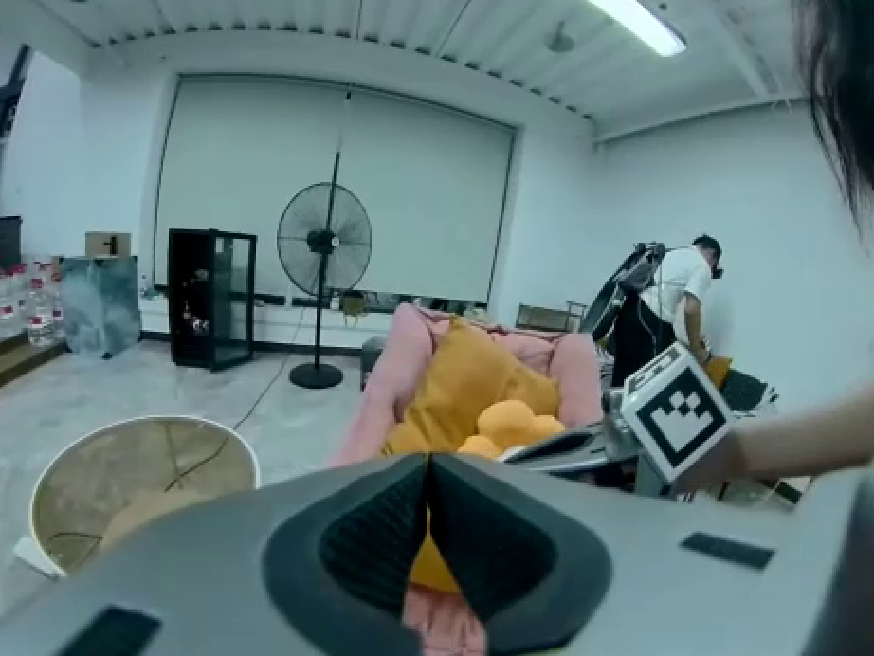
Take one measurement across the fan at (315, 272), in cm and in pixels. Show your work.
True size ≈ 53.5 cm
Opposite edges: (287, 272), (363, 272)
Apparent size = 363 − 287 = 76 px
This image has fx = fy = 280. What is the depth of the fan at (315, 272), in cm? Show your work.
Distance from the camera = focal length × true size / apparent size = 280 × 53.5 / 76 = 197.1 cm
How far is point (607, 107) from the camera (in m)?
2.244
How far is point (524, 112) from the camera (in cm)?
244.5
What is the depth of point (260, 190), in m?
2.277
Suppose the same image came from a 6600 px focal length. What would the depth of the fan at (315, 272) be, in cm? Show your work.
Distance from the camera = focal length × true size / apparent size = 6600 × 53.5 / 76 = 4646.1 cm
